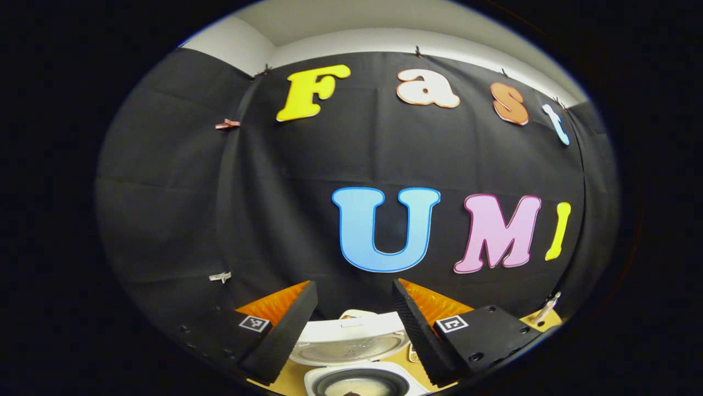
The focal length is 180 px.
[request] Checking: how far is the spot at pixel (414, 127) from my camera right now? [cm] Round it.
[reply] Roughly 50 cm
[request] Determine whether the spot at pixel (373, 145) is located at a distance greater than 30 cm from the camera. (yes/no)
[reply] Yes
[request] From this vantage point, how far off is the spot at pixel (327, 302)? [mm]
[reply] Roughly 542 mm
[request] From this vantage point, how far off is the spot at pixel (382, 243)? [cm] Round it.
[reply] Roughly 52 cm
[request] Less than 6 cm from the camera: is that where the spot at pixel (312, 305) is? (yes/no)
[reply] No
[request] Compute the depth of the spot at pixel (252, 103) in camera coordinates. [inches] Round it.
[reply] Roughly 26 in
